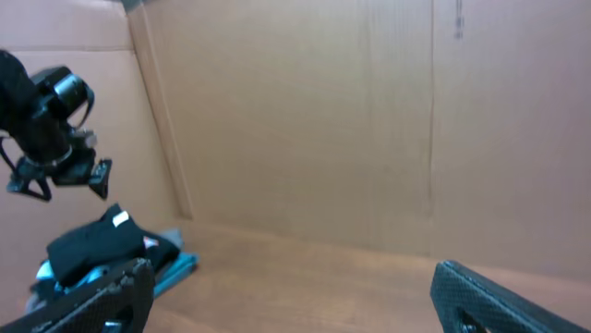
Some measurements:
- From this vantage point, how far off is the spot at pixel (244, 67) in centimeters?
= 84.6
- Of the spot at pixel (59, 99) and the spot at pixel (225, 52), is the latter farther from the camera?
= Yes.
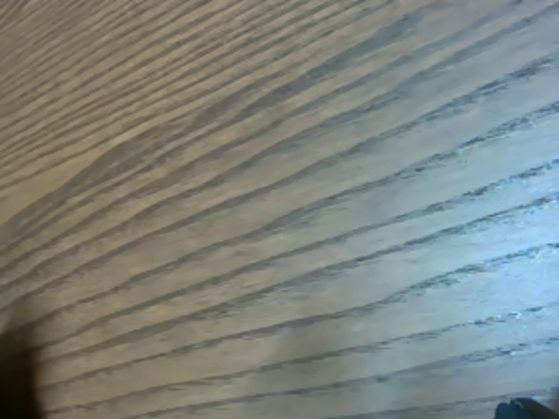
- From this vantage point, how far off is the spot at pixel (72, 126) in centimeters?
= 22.1
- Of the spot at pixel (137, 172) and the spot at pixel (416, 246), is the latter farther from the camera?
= No.
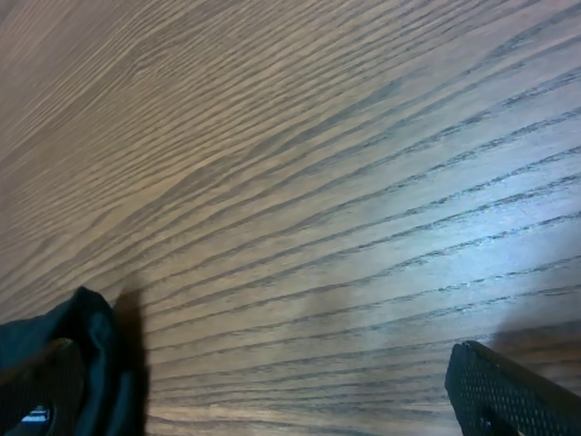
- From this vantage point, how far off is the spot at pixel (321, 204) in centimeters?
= 16.9
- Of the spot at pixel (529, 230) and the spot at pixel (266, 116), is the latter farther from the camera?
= Yes.
